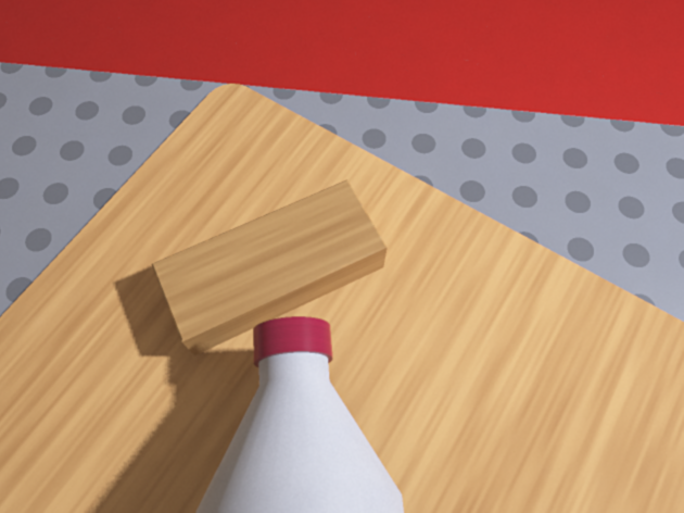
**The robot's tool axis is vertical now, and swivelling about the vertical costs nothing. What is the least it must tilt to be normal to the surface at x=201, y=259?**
roughly 0°

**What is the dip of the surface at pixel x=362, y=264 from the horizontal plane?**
roughly 89°

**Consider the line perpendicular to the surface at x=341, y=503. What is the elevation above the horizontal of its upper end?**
roughly 66°

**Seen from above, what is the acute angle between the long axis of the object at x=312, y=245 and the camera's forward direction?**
roughly 63°

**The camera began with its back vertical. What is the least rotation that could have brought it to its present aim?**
roughly 66°

